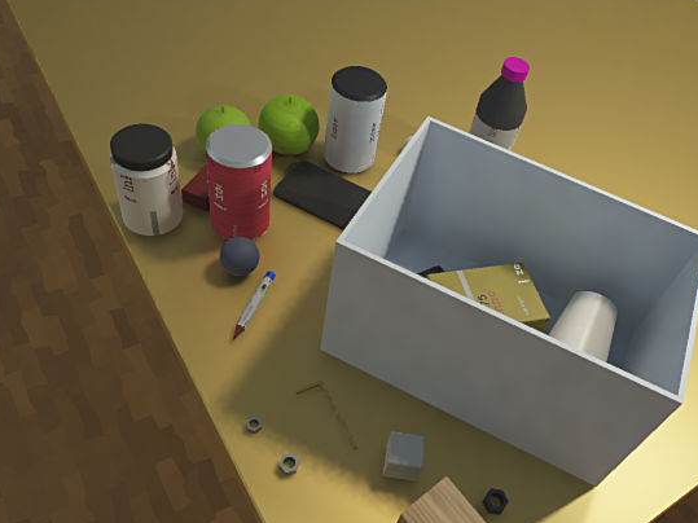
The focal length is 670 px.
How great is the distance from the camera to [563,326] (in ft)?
2.176

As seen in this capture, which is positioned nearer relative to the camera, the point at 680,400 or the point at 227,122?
the point at 680,400

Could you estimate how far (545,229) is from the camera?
0.701m

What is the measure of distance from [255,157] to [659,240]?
1.345 ft

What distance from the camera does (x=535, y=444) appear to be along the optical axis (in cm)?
62.7

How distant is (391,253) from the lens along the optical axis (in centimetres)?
78.0

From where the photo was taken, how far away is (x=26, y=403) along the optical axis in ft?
4.620

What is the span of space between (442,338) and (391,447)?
0.109m

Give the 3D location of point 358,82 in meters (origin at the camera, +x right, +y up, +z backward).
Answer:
(0.011, 0.209, -0.782)

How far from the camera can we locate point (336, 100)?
78.2cm

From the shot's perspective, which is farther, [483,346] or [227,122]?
[227,122]

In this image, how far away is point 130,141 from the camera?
68.9 centimetres

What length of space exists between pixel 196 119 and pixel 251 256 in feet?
0.885

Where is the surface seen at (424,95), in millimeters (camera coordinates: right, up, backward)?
(111, 246, -983)

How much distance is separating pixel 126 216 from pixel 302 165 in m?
0.222

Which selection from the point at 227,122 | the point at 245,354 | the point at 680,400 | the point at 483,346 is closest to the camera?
the point at 680,400

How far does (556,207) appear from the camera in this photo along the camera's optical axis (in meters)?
0.675
